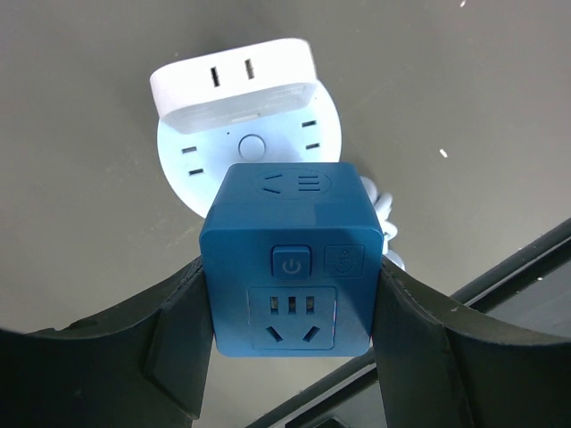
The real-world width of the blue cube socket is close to 5.8 centimetres.
